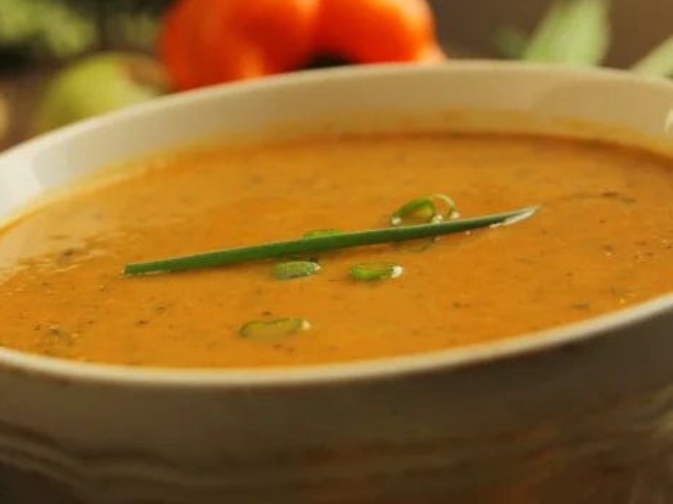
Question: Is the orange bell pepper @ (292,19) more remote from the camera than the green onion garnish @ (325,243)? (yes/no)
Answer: yes

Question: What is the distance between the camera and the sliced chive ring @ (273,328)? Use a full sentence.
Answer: The sliced chive ring @ (273,328) has a depth from the camera of 11.4 inches.

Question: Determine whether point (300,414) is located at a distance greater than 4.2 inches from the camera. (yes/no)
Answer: yes

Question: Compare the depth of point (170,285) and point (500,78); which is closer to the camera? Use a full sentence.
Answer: Of point (170,285) and point (500,78), the shallower in depth is point (170,285).

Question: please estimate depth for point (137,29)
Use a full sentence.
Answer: The camera is separated from point (137,29) by 27.3 inches.

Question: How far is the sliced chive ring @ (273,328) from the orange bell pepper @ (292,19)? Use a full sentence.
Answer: As the crow flies, the sliced chive ring @ (273,328) to the orange bell pepper @ (292,19) is 10.5 inches.

